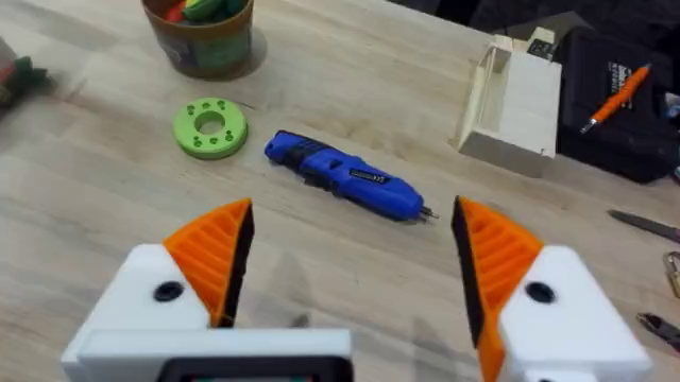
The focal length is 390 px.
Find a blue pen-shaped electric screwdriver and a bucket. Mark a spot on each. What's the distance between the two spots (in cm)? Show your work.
Blue pen-shaped electric screwdriver: at (336, 171), depth ≈ 46.4 cm
Bucket: at (206, 49), depth ≈ 49.7 cm
Offset across the image ≈ 22.9 cm
Depth offset = 49.7 - 46.4 = 3.3 cm
Total distance = √(offset across the image² + depth offset²) = √(22.9² + 3.3²) = 23.1 cm
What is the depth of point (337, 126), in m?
0.544
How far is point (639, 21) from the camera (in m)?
2.271
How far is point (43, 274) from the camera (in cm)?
40.6
